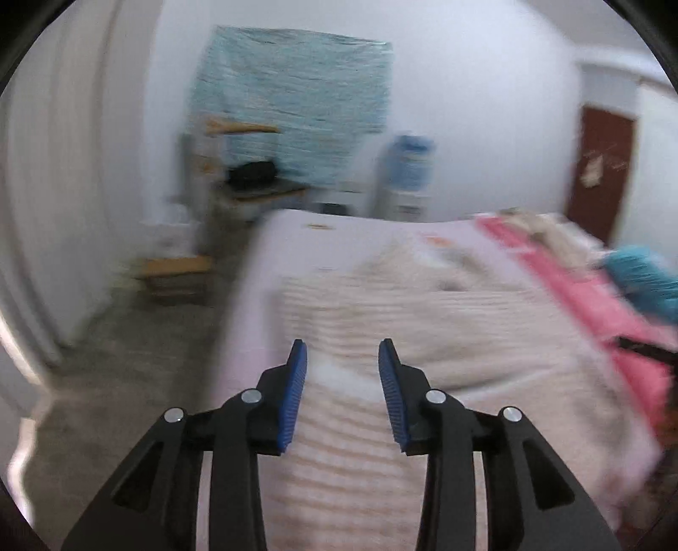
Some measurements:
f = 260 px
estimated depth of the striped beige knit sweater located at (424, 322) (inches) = 10.5
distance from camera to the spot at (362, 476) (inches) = 5.7
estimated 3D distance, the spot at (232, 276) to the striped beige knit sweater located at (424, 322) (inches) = 42.3
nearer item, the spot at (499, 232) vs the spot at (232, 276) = spot at (499, 232)
